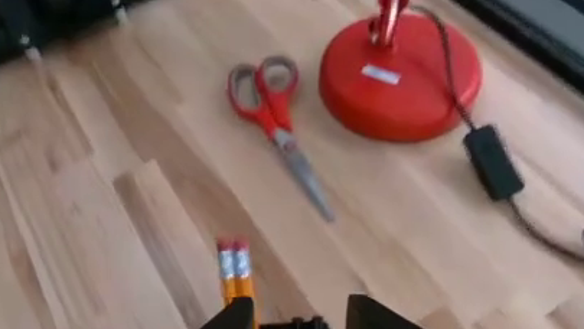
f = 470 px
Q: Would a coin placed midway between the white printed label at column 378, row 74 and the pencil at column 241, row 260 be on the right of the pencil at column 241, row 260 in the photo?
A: yes
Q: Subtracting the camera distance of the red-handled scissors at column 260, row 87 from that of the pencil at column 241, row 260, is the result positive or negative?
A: negative
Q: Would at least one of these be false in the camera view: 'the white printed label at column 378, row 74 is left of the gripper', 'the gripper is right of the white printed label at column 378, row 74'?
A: yes
